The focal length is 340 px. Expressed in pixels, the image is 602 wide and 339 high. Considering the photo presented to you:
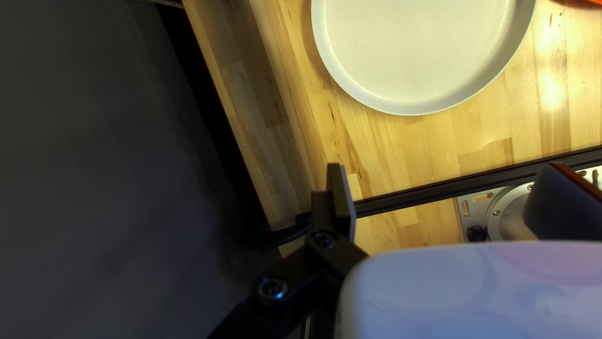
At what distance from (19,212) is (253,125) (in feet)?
0.906

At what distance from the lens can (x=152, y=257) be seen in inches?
16.50

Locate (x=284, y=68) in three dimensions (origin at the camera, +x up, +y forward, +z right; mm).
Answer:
(143, 440, -21)

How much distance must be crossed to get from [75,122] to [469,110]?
471 millimetres

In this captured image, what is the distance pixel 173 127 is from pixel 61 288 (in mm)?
291

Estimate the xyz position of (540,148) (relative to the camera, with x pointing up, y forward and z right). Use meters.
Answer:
(0.037, 0.446, 0.321)

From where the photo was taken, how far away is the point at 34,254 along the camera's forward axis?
28.9 centimetres

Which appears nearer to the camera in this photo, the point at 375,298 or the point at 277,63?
the point at 375,298

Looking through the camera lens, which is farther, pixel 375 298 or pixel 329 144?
pixel 329 144

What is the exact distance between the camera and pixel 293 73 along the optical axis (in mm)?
442

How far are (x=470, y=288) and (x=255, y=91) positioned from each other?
423 mm

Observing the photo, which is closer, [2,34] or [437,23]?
[2,34]

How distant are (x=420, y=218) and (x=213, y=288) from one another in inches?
13.29

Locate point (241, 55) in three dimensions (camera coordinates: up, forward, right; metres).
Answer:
(0.159, 0.440, -0.078)

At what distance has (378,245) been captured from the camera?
0.524 m

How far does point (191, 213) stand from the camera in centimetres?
52.3

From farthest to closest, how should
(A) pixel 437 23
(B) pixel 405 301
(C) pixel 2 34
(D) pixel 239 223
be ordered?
(D) pixel 239 223 → (A) pixel 437 23 → (C) pixel 2 34 → (B) pixel 405 301

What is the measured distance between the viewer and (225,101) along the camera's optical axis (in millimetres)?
465

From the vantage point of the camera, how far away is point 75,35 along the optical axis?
38.8 centimetres

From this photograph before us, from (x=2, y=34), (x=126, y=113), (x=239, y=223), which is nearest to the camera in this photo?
(x=2, y=34)

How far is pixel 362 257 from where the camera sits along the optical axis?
0.095m

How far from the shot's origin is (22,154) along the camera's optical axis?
0.299 metres

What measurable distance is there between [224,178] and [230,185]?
2.7 cm
